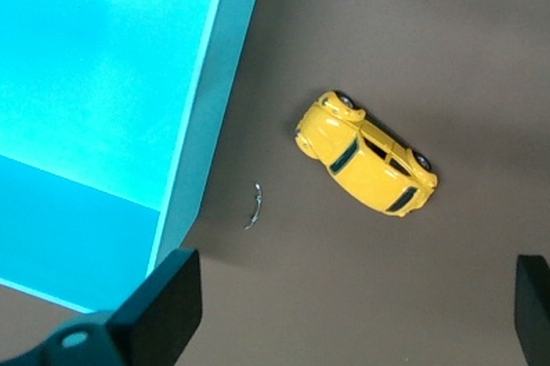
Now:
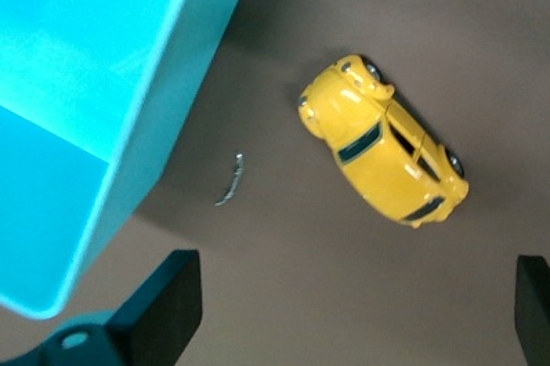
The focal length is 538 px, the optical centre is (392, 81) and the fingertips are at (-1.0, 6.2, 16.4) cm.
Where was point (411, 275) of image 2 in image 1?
[408, 258]
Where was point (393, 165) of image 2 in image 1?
[373, 169]
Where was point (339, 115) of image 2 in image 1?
[326, 138]
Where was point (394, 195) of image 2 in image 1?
[378, 192]
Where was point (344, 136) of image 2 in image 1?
[332, 153]
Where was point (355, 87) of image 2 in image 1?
[334, 115]
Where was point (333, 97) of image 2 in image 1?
[320, 126]
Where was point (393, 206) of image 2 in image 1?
[378, 201]
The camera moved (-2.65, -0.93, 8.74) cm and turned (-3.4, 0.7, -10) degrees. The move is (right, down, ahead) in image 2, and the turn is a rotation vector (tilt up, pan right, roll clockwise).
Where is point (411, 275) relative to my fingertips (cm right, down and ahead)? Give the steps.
In image 1: (408, 258)
Lens distortion: small
With the camera's turn undone = (408, 258) rotated by (3.4, -0.7, 10) degrees = (374, 223)
Disparity in y = 223 - 275 = -52 px
Pixels from centre = 223 - 81 = 142 px
Depth = (focal length · move down - pixels from centre · move ahead) / disparity = (538 · (-0.93) - 142 · 8.74) / (-52) = (-500.34 - 1241.08) / (-52) = -1741.42 / (-52) = 33.5 cm
Right of the camera = (x - centre x) · depth / focal length = (411 - 392) · 33.5 / 538 = 1.2 cm
Down from the camera = (y - centre y) · depth / focal length = (275 - 81) · 33.5 / 538 = 12.1 cm
From the fingertips = (right, down, depth) - fingertips = (1.2, 12.1, 33.5) - (-1.0, 6.2, 16.4) = (2.2, 5.9, 17.1) cm
If I closed now, would that point be between the fingertips? no
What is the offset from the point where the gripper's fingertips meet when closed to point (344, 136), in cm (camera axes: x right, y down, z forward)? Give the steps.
In image 1: (332, 153)
Lens distortion: small
With the camera's turn undone = (332, 153) rotated by (3.4, -0.7, 10) degrees = (317, 109)
Disparity in x = 317 - 344 = -27 px
Pixels from centre = 317 - 392 = -75 px
Depth = (focal length · move right - pixels from centre · move ahead) / disparity = (538 · (-2.65) - (-75) · 8.74) / (-27) = (-1425.7 - (-655.5)) / (-27) = -770.2 / (-27) = 28.5 cm
Right of the camera = (x - centre x) · depth / focal length = (344 - 392) · 28.5 / 538 = -2.5 cm
Down from the camera = (y - centre y) · depth / focal length = (136 - 81) · 28.5 / 538 = 2.9 cm
From the fingertips = (right, down, depth) - fingertips = (-2.5, 2.9, 28.5) - (-1.0, 6.2, 16.4) = (-1.5, -3.3, 12.1) cm
If I closed now, would that point be between the fingertips? no
